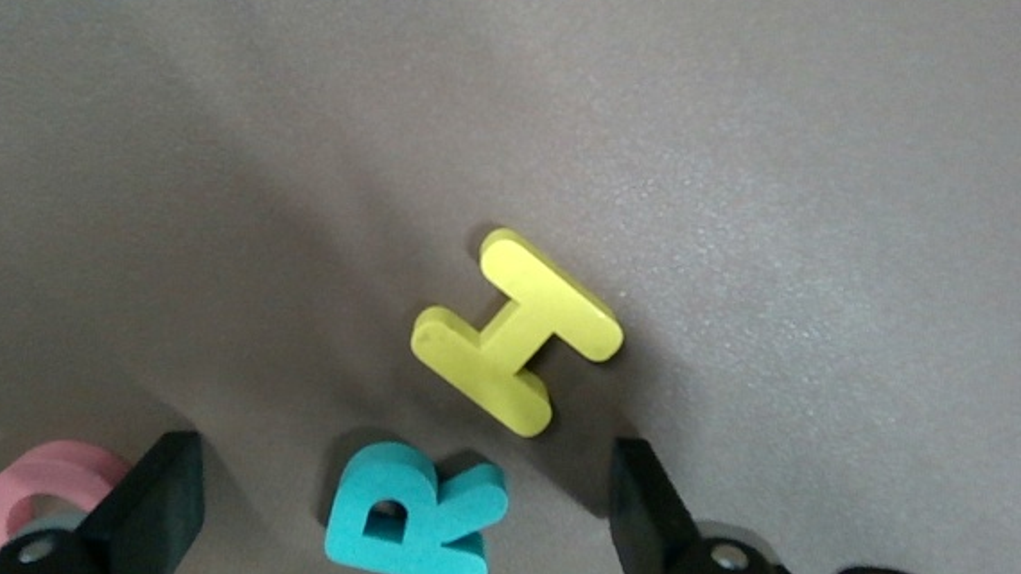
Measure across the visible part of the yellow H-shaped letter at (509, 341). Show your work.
Actual span ≈ 3.0 cm
Edge pixels: (465, 393), (567, 275)
Span in the image = √((567 − 465)² + (393 − 275)²) = 156 px
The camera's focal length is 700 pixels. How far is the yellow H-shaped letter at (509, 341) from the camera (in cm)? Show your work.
Distance from the camera = focal length × actual span / span in the image = 700 × 3.0 / 156 = 13.5 cm
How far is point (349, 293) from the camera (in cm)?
13.7
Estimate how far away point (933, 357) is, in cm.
14.0
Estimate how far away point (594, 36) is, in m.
0.13
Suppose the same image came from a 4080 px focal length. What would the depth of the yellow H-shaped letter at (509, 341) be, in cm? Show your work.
Distance from the camera = focal length × actual span / span in the image = 4080 × 3.0 / 156 = 78.5 cm
